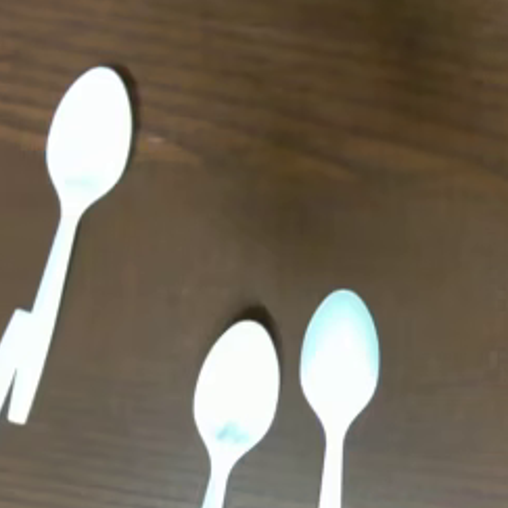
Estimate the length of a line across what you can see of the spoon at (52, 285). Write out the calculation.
Real size ≈ 17.2 cm
Edges: (18, 423), (107, 68)
Size in pixels = √((107 − 18)² + (423 − 68)²) = 366 px
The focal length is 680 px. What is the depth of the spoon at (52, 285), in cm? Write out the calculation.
Distance from the camera = focal length × real size / size in pixels = 680 × 17.2 / 366 = 32.0 cm
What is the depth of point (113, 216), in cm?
32.4
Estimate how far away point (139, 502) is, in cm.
31.7
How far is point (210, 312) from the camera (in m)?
0.325
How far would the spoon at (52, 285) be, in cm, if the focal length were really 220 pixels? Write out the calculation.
Distance from the camera = focal length × real size / size in pixels = 220 × 17.2 / 366 = 10.3 cm
